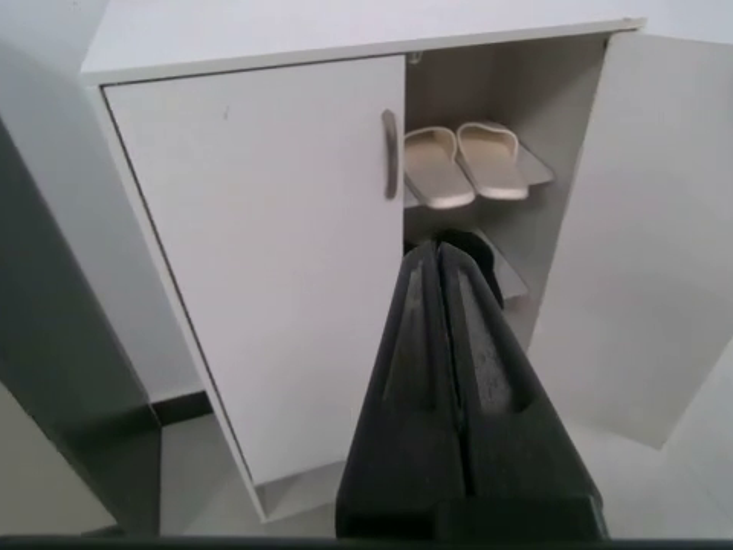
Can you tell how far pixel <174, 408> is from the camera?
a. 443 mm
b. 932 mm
b
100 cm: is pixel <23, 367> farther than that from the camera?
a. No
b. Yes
a
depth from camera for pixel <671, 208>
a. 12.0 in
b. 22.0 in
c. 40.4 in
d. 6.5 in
b
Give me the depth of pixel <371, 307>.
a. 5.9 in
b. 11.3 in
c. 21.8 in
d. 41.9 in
c
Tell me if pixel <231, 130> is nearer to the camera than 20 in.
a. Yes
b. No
a
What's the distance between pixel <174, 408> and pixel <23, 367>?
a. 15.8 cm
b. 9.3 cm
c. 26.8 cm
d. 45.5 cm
d
